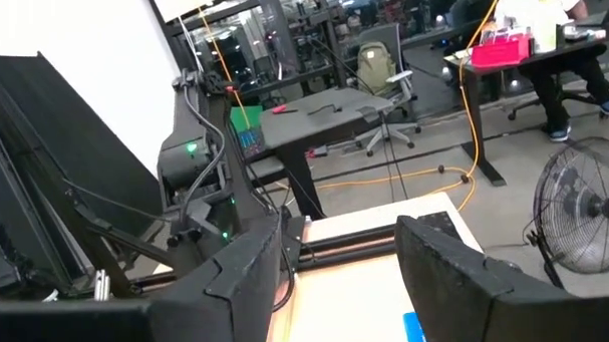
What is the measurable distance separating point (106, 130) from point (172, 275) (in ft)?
9.96

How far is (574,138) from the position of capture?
2.47 metres

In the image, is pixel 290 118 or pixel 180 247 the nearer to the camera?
pixel 180 247

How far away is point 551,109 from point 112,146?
155.93 inches

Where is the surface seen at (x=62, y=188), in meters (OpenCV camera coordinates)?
(-0.479, 0.034, 0.645)

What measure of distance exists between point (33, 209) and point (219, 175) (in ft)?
9.18

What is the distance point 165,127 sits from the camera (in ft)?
11.87

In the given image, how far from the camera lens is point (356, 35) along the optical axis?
346.8cm

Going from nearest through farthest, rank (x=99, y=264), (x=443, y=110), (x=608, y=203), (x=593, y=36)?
(x=99, y=264) → (x=608, y=203) → (x=593, y=36) → (x=443, y=110)

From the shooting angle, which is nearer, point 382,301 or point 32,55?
point 382,301

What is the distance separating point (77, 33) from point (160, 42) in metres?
0.73

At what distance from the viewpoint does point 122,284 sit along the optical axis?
2.445 ft

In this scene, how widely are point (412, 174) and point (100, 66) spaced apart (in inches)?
124.01

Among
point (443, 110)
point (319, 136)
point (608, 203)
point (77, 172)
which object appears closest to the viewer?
point (319, 136)

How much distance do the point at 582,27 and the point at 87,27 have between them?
401.5 cm

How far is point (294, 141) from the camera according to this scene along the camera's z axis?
1.10 metres

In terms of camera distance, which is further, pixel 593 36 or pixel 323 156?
pixel 323 156

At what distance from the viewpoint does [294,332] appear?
1.781 feet

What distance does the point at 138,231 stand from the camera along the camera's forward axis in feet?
9.95

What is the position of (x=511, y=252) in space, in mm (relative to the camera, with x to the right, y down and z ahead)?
(1104, 434, 1681)

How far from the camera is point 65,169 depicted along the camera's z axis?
2.50 metres

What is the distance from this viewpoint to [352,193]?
2818 mm

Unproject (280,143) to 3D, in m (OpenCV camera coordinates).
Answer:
(-0.080, -0.092, 1.098)
